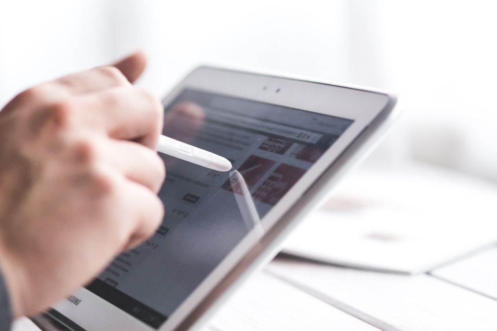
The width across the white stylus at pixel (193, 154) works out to 0.8 cm.
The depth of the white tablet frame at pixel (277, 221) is 42.0 cm.
